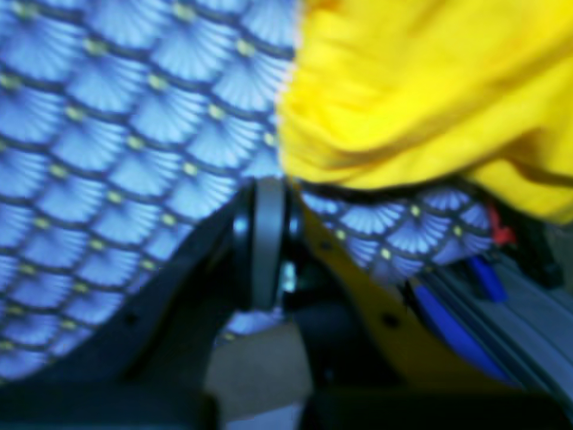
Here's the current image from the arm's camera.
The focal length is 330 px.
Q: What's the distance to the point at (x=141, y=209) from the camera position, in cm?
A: approximately 15.0 cm
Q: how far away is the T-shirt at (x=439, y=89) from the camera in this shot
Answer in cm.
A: approximately 12.8 cm
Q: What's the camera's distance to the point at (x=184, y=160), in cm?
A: approximately 14.4 cm
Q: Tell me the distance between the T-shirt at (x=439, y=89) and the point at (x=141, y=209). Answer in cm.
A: approximately 13.7 cm
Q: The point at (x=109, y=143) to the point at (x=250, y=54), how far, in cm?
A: approximately 7.2 cm
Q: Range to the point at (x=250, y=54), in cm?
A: approximately 13.2 cm
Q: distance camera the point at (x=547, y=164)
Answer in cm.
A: approximately 14.5 cm
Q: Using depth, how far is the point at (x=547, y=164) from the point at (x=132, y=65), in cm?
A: approximately 17.8 cm
